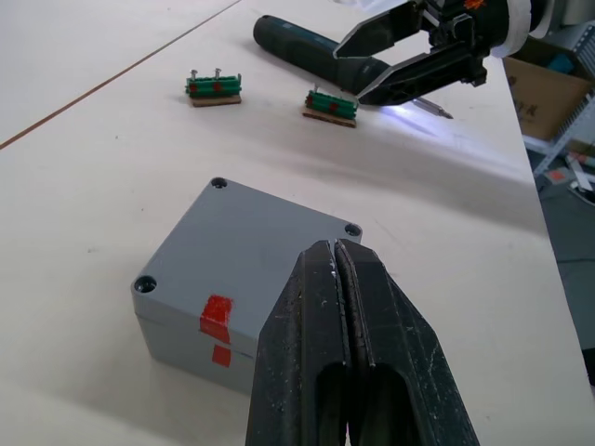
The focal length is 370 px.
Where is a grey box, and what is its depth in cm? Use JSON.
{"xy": [205, 295], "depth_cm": 13.2}
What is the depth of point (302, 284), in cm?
7.1
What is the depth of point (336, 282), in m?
0.072
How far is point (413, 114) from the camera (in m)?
0.382
